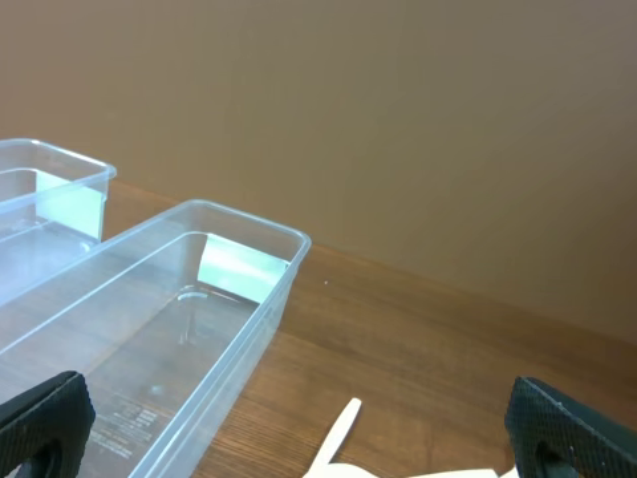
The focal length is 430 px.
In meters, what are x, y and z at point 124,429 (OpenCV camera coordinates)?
(-0.133, 0.130, 0.287)

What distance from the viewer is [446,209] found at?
59.0cm

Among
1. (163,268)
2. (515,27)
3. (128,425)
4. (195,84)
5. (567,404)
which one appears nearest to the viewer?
(567,404)

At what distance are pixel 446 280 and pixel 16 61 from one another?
2.414ft

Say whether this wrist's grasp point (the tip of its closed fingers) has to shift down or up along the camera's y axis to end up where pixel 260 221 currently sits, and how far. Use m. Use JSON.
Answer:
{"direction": "up", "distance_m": 0.052}

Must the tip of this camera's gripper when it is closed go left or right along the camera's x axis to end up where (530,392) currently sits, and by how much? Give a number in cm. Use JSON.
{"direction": "right", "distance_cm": 4.8}

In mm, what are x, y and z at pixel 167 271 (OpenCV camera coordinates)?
(-151, 33, 425)

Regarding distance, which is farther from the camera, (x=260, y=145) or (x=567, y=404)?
(x=260, y=145)

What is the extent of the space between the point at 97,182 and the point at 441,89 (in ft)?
1.348

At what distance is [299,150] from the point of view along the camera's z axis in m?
0.603

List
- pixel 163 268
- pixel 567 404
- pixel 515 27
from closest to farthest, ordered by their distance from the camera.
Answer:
1. pixel 567 404
2. pixel 163 268
3. pixel 515 27

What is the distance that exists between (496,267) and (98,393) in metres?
0.509

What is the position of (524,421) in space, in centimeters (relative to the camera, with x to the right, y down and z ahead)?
(4.2, 3.8, 9.0)

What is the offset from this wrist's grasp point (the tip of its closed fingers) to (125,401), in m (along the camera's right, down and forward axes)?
(-0.137, 0.085, 0.213)

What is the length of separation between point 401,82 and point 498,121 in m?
0.128

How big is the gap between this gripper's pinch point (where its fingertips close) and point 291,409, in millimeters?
272

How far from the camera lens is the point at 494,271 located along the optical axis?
0.607m

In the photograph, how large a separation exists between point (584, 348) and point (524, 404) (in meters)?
0.573

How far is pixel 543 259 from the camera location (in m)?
0.588

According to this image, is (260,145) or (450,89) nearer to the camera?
(450,89)

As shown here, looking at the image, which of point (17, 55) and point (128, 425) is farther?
point (17, 55)

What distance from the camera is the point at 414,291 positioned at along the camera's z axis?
1.942 ft

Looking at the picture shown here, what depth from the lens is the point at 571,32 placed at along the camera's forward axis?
1.601ft

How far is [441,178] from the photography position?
577 mm

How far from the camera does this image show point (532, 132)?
0.534m

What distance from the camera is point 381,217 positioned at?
614mm

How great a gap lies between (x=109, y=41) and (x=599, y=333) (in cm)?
80.3
